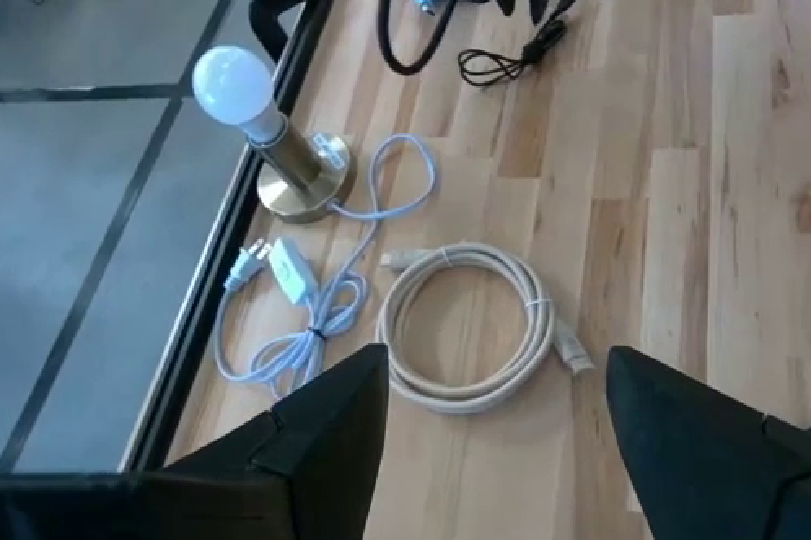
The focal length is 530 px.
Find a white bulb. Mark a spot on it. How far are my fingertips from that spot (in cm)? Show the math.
Where the fingertips would meet: at (500, 379), depth ~ 11.0 cm
White bulb: at (232, 85), depth ~ 39.2 cm
Ahead = object depth - fingertip depth = 39.2 - 11.0 = 28.2 cm
Right of the fingertips ~ -17.4 cm
Down from the fingertips ~ -17.0 cm
Straight-line distance = sqrt(ahead**2 + right**2 + down**2) = sqrt(28.2**2 + (-17.4)**2 + (-17.0)**2) = 37.2 cm
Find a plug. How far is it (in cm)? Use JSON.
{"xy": [290, 267], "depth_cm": 43.9}
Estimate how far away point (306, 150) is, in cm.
47.6
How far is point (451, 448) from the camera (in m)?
0.382
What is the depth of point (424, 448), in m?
0.387
